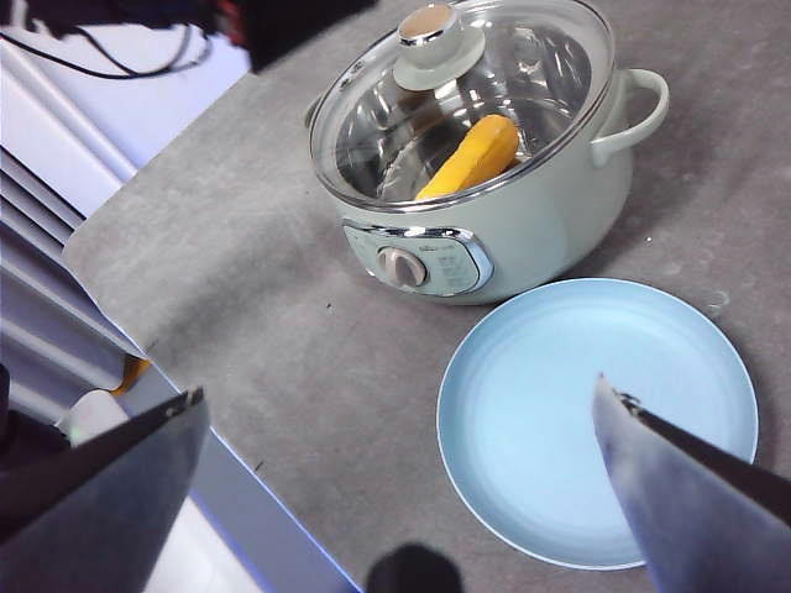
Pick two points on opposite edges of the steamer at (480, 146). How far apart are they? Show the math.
True span ≈ 24.9 cm
Edges: (361, 262), (610, 23)
Span in the image = sqrt((610 - 361)^2 + (262 - 23)^2) = 345 px
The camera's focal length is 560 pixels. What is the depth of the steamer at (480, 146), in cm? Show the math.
Depth = focal length * true span / span in the image = 560 * 24.9 / 345 = 40.4 cm
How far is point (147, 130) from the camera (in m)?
1.38
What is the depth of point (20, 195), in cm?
126.4
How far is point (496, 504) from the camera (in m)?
0.37
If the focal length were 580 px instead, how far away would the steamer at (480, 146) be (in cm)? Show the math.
Depth = focal length * true span / span in the image = 580 * 24.9 / 345 = 41.9 cm
